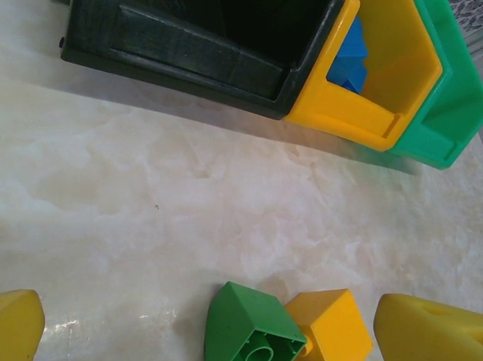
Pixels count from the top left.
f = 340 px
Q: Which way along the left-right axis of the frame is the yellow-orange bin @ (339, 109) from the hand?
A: right
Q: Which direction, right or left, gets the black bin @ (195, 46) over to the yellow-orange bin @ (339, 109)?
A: right
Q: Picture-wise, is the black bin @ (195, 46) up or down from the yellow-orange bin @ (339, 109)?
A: up
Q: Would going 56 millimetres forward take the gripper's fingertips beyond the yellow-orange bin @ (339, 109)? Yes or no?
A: No.
